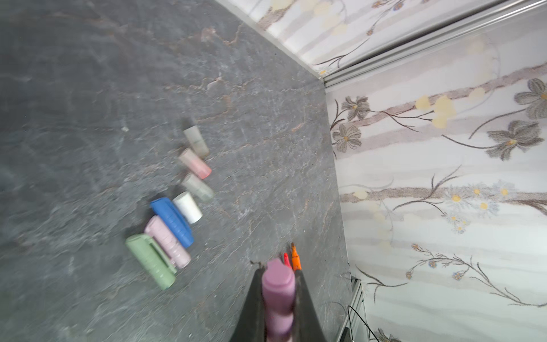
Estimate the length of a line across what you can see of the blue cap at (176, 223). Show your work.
Physical span: about 5.7 cm
Opposite edges: (157, 199), (192, 243)
Apparent span = sqrt((192 - 157)^2 + (243 - 199)^2) = 56 px
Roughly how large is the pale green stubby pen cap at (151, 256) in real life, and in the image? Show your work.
Physical span: about 5.7 cm
Opposite edges: (134, 235), (173, 283)
Apparent span = sqrt((173 - 134)^2 + (283 - 235)^2) = 62 px
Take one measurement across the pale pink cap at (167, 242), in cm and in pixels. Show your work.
Physical span: about 5.7 cm
Opposite edges: (148, 221), (187, 264)
Apparent span = sqrt((187 - 148)^2 + (264 - 221)^2) = 58 px
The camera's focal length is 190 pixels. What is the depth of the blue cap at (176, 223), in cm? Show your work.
Depth = focal length * physical span / apparent span = 190 * 5.7 / 56 = 19.3 cm
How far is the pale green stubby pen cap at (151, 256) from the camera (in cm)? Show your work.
Depth = focal length * physical span / apparent span = 190 * 5.7 / 62 = 17.5 cm
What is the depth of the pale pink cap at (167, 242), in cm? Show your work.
Depth = focal length * physical span / apparent span = 190 * 5.7 / 58 = 18.7 cm
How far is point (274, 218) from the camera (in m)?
0.35
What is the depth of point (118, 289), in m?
0.16
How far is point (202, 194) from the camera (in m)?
0.22
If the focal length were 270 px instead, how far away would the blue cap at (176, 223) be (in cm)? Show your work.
Depth = focal length * physical span / apparent span = 270 * 5.7 / 56 = 27.5 cm
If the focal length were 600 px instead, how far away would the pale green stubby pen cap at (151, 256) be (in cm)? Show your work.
Depth = focal length * physical span / apparent span = 600 * 5.7 / 62 = 55.2 cm
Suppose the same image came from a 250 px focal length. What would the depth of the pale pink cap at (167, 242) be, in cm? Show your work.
Depth = focal length * physical span / apparent span = 250 * 5.7 / 58 = 24.6 cm
